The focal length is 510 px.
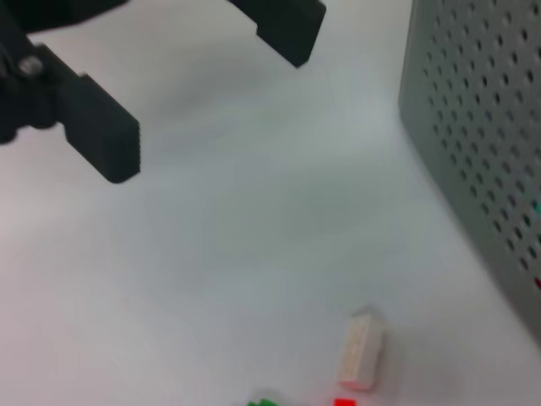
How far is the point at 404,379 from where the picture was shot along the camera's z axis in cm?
23.9

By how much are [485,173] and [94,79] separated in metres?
0.265

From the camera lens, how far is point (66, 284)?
27.7 centimetres

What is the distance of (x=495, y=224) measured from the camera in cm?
23.0

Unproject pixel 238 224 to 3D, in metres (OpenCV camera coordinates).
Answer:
(-0.021, 0.011, 0.289)

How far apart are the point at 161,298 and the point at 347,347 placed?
99 millimetres

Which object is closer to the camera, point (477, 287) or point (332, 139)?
point (477, 287)

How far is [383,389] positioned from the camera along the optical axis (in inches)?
9.34

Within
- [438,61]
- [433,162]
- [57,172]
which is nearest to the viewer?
[438,61]

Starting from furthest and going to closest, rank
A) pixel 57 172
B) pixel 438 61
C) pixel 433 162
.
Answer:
pixel 57 172
pixel 433 162
pixel 438 61

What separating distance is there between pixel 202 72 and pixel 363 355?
22.1cm

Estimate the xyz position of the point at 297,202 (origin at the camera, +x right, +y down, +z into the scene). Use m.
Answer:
(0.013, -0.002, 0.295)

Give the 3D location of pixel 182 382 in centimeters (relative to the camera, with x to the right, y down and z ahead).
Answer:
(-4.4, 8.4, 24.5)

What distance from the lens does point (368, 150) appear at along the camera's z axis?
0.311 metres

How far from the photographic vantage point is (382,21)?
1.222ft

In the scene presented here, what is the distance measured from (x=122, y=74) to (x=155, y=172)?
9.2 cm

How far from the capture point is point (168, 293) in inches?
10.62

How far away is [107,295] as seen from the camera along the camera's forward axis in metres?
0.271

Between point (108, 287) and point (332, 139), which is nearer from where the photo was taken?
point (108, 287)

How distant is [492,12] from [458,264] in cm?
13.0

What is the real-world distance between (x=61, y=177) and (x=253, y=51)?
0.510ft

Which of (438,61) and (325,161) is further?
(325,161)

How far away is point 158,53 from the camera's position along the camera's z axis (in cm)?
36.9
